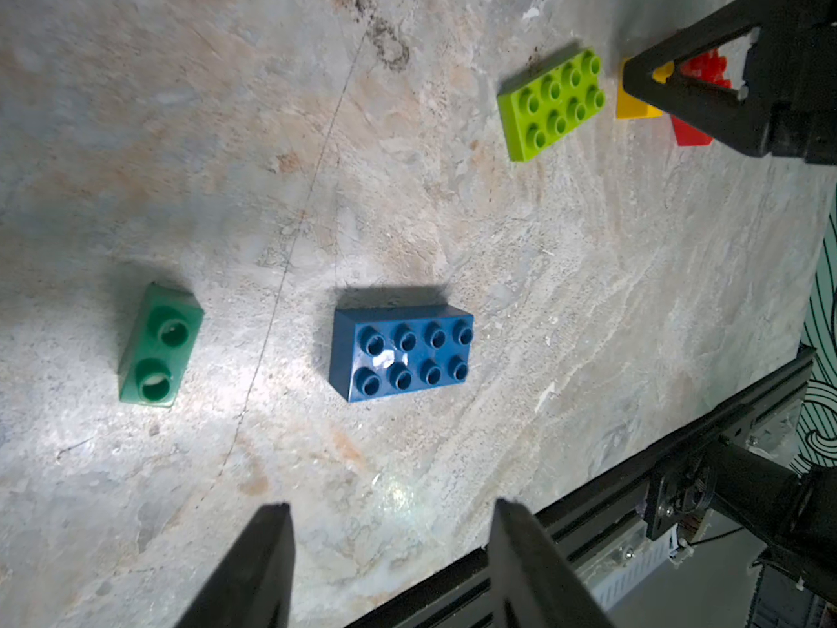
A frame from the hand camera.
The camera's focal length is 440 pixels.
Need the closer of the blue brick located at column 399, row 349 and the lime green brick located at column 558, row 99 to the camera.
the blue brick
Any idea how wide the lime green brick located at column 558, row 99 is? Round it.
about 3 centimetres
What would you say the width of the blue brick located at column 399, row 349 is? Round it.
about 3 centimetres
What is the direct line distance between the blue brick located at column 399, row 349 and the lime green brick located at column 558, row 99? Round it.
about 14 centimetres
